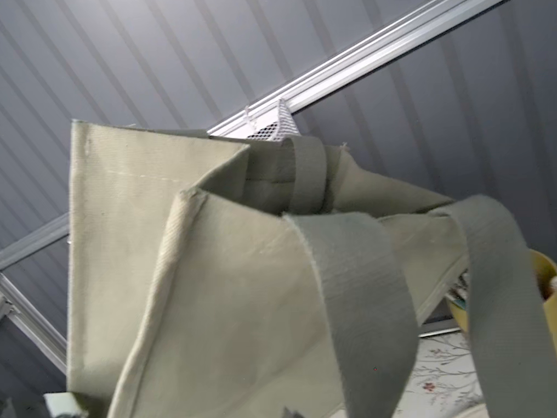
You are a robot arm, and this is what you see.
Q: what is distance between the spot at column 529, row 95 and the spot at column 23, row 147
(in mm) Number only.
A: 757
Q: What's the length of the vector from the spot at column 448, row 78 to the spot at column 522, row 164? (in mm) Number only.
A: 152
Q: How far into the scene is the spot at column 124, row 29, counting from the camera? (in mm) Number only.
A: 495
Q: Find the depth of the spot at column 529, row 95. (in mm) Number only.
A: 541
